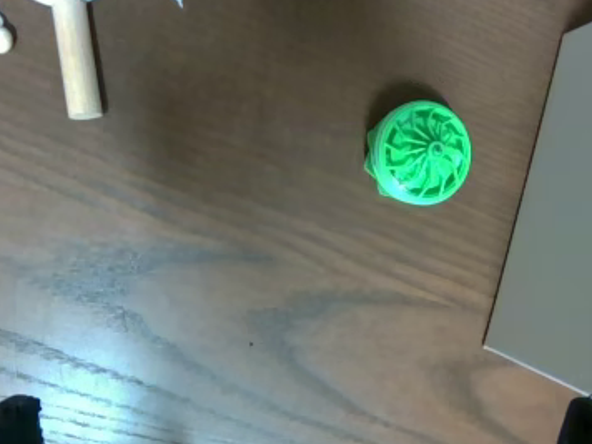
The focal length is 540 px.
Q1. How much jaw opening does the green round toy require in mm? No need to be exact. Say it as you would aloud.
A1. Fifty-one millimetres.

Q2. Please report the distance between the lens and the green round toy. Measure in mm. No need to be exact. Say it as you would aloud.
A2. Two hundred sixty-four millimetres.

